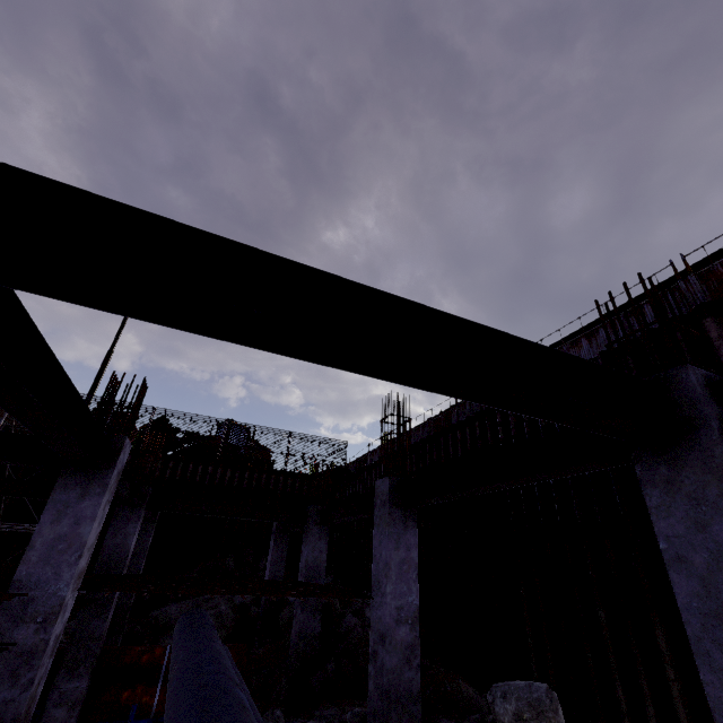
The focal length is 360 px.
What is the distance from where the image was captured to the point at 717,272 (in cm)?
887

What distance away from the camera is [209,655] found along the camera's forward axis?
12.9ft

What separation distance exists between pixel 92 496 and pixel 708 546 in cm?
655

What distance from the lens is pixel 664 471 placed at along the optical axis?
9.07 feet

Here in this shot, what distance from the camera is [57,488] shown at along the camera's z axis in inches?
190

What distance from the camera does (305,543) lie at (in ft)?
34.7

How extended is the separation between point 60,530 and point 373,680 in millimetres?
5070

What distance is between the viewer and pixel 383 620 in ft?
19.1

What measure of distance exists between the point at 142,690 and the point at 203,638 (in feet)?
20.4

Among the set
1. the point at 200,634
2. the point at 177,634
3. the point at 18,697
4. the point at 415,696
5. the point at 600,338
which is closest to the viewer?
the point at 18,697

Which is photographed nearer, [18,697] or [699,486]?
[699,486]

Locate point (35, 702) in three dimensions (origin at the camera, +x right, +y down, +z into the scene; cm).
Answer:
(-387, 405, 430)

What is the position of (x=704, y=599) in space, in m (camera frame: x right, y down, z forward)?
(2.26, 1.57, 2.39)

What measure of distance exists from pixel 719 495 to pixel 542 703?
162 inches

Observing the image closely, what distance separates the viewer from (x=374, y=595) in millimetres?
6277

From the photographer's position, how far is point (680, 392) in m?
2.79

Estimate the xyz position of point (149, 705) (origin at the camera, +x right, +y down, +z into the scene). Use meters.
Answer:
(-4.86, 7.89, 8.30)

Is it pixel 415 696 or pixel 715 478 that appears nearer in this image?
pixel 715 478

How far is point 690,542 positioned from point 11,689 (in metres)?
6.70

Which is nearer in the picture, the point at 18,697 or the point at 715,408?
the point at 715,408

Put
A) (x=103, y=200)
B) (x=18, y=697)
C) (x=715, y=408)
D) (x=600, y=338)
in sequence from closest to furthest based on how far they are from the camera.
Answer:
1. (x=103, y=200)
2. (x=715, y=408)
3. (x=18, y=697)
4. (x=600, y=338)

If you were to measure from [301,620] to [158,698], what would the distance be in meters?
3.46

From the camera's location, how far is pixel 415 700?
5.43m
